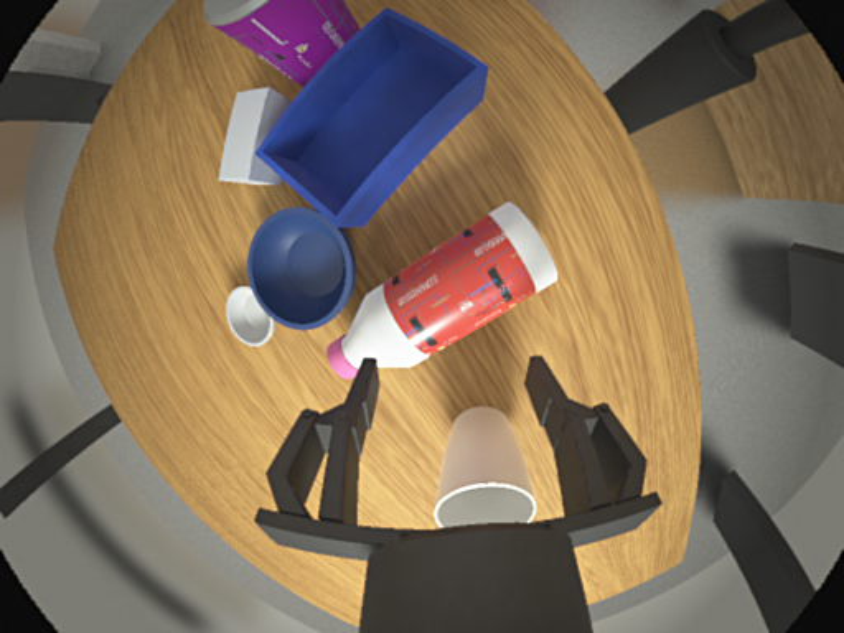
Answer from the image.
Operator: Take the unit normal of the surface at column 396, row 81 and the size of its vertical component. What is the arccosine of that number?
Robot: 0°.
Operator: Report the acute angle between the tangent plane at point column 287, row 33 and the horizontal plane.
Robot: 90°.
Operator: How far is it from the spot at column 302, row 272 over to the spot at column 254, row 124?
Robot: 12 cm.
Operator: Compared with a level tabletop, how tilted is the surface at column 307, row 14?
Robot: 90°.
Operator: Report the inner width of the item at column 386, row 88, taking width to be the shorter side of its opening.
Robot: 7 cm.
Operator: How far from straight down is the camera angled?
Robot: 18°.
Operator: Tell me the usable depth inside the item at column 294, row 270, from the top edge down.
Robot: 3 cm.
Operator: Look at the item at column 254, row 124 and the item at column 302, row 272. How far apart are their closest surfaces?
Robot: 3 cm.
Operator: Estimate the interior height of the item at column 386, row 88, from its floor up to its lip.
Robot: 5 cm.
